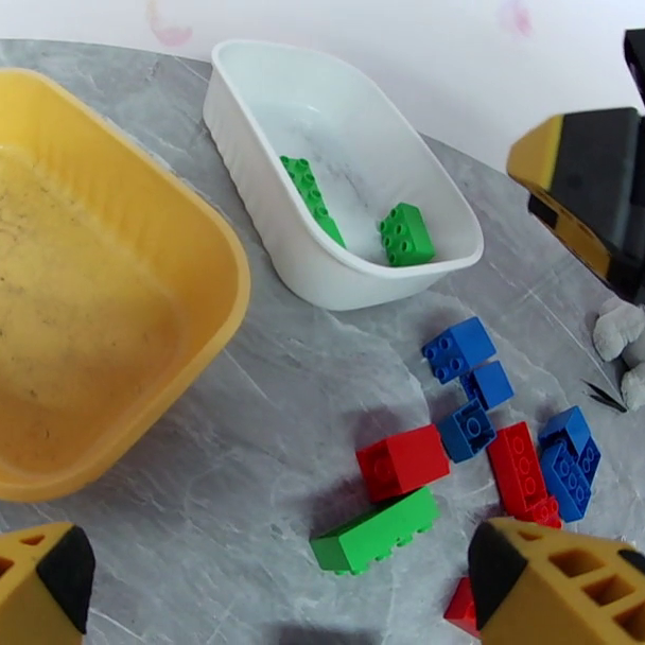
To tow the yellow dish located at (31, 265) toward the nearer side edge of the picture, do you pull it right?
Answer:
no
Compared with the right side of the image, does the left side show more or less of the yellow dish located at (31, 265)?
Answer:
more
